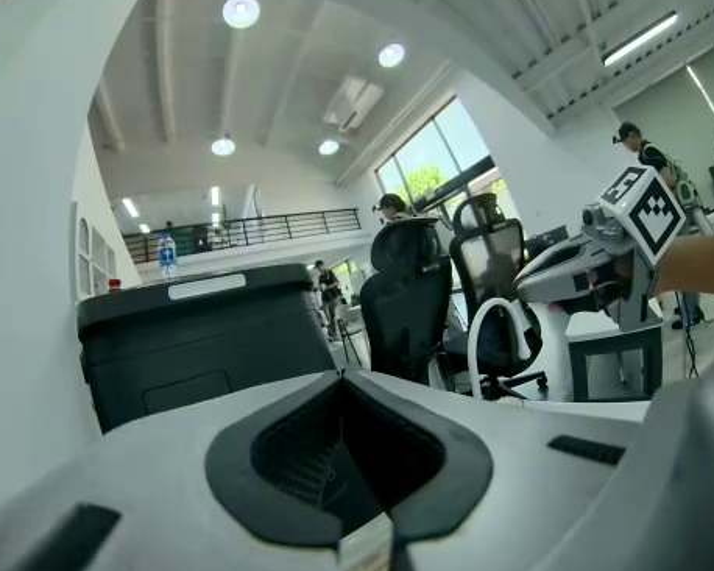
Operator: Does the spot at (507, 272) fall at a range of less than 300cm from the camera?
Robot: yes
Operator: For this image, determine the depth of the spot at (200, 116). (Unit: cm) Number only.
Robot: 392.5
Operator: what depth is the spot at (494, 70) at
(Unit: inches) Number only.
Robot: 63.6
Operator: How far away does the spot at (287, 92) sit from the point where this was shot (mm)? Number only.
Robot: 3975
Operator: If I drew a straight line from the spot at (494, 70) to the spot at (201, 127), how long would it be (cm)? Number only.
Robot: 606.6
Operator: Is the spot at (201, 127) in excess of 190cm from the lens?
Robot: yes
